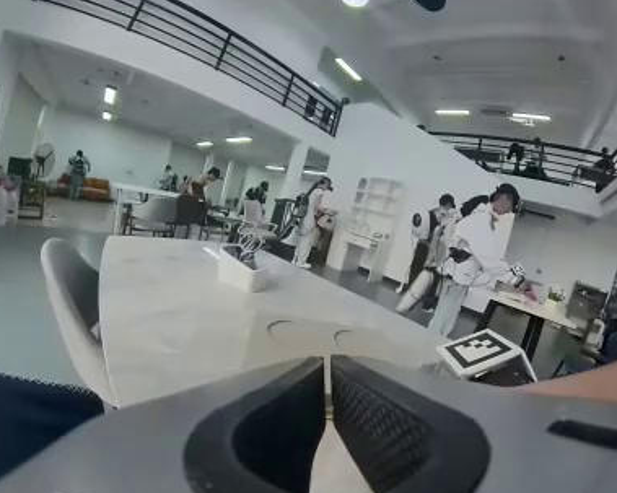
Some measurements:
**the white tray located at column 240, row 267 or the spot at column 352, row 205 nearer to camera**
The white tray located at column 240, row 267

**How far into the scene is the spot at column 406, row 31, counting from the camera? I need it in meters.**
4.41 metres

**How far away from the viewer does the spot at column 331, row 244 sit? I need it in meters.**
4.69 metres

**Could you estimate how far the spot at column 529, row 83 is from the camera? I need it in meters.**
4.11 metres

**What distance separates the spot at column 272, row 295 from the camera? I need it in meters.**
0.64 metres

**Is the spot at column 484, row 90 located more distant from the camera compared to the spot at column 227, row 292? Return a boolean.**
True

